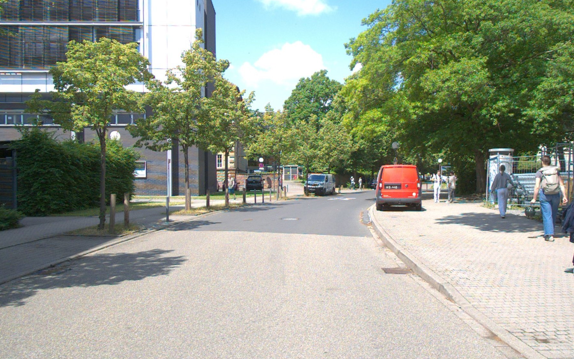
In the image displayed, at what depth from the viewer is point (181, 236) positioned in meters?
13.7

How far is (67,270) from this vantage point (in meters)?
9.06

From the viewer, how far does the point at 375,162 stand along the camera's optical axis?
259 ft

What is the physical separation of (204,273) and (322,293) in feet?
7.39

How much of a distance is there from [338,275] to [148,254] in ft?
14.1

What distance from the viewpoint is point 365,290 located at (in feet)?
23.2

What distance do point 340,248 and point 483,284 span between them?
4.35 metres

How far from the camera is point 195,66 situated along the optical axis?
20.0m

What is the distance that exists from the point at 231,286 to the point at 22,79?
125 feet

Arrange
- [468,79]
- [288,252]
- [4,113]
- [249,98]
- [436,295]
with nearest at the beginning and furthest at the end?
[436,295]
[288,252]
[468,79]
[249,98]
[4,113]

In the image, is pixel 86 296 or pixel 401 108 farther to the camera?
pixel 401 108

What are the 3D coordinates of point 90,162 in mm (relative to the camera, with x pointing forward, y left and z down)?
(23403, 8817, -712)

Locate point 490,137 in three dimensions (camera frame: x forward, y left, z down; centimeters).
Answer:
(3005, -1181, -234)

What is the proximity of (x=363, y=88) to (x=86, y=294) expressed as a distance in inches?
1045

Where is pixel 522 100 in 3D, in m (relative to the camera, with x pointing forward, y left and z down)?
(28.01, -12.75, -4.08)

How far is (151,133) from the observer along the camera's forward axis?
21.9 m

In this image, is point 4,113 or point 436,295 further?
point 4,113

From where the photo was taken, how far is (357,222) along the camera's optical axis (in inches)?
657

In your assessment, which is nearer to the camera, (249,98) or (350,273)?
(350,273)

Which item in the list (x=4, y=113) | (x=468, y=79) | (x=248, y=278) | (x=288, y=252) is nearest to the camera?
(x=248, y=278)

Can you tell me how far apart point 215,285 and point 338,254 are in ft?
11.6

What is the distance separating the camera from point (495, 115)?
33.1 m

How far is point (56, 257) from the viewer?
1039cm
